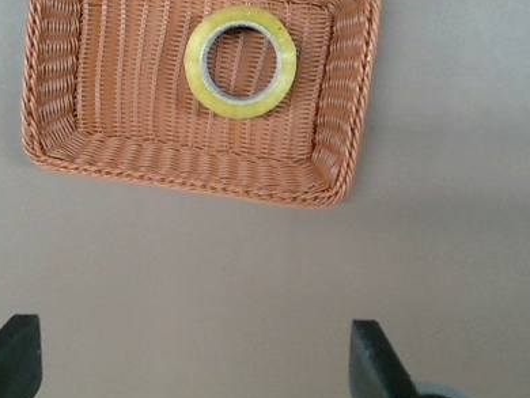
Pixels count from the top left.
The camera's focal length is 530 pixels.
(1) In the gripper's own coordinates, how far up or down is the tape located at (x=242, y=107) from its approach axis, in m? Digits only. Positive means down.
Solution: -0.072
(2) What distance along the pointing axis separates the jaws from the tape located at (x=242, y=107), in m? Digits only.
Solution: 0.405
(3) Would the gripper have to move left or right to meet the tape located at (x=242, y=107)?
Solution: right
